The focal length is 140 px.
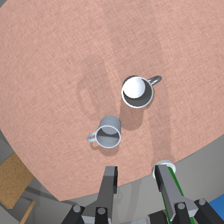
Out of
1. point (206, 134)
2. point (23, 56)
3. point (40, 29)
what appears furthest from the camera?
point (206, 134)

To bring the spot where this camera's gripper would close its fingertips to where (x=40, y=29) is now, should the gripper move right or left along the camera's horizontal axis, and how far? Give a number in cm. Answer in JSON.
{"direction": "left", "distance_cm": 26.0}

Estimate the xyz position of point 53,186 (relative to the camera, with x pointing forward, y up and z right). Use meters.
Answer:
(0.535, -0.345, -0.281)

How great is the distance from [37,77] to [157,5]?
434 millimetres

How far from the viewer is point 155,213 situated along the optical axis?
1675mm

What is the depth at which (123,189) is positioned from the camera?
1.547m

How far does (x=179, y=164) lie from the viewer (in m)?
1.379

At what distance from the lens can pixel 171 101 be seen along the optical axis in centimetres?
38.0

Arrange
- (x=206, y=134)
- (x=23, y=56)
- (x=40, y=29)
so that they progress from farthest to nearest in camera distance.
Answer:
(x=206, y=134), (x=23, y=56), (x=40, y=29)

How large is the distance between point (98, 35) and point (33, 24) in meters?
0.240

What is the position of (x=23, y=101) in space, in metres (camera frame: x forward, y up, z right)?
(0.422, 0.036, -0.323)

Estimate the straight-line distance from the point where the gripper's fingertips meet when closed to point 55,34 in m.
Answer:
0.422

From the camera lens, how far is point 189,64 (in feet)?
1.120

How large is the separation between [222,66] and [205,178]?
180.0 cm

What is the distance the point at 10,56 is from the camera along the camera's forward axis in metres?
0.377

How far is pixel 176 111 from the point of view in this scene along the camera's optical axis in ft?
1.268

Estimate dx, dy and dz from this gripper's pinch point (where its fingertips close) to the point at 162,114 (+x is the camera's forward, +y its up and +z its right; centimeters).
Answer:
(28.3, 4.3, 13.2)

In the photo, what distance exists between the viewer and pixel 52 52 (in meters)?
0.366

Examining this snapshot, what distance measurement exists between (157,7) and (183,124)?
0.374 meters

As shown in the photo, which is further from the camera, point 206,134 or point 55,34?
point 206,134

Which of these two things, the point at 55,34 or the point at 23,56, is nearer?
the point at 55,34

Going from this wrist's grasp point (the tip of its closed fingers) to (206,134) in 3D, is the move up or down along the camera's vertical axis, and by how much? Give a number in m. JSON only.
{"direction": "down", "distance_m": 0.033}

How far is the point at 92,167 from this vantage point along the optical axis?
474 millimetres

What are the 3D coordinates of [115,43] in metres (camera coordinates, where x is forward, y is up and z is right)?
(0.346, 0.190, 0.008)

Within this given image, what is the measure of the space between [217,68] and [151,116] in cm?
27.8

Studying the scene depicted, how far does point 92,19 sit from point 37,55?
0.675 feet

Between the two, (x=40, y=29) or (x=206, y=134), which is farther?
(x=206, y=134)
